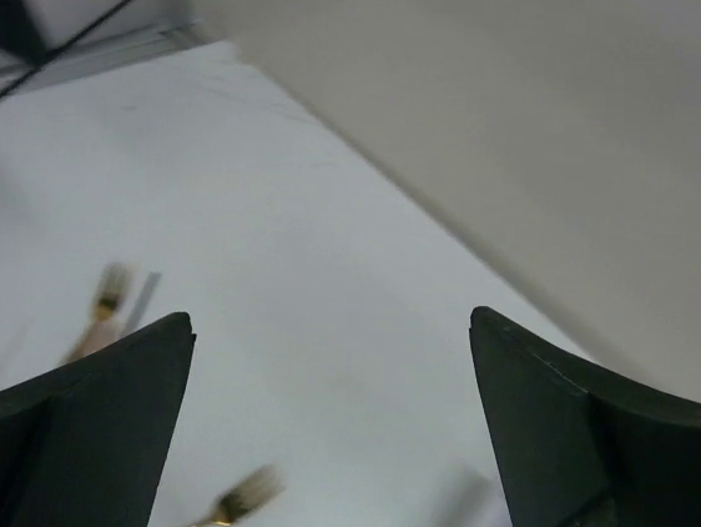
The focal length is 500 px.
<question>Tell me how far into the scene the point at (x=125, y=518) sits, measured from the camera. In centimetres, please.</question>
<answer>10.5 cm</answer>
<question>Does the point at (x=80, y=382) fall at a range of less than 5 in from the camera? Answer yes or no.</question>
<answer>yes</answer>
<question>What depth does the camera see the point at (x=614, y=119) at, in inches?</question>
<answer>16.1 in</answer>
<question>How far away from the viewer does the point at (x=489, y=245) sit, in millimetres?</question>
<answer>585 mm</answer>
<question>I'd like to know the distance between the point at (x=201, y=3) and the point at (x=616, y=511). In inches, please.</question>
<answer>33.8 in</answer>
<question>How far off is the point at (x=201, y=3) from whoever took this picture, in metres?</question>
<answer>0.755 m</answer>
